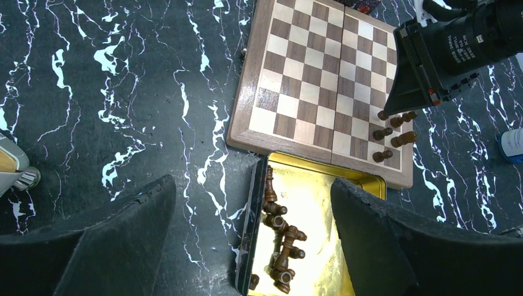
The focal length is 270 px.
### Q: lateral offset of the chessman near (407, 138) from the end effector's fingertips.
Measured left/right from the fingertips, the chessman near (407, 138) sits 22 cm right.

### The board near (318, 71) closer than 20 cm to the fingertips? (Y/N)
N

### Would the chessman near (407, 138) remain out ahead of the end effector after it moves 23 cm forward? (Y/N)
N

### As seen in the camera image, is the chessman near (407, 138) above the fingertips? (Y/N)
Y.

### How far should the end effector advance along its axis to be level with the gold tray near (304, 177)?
Along the tool axis, the gold tray near (304, 177) sits beyond the tool tip by 13 cm.

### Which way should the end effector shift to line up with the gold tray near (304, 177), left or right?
Horizontally, the gold tray near (304, 177) is offset from the gripper to the right.

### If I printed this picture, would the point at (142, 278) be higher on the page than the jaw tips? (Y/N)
N.

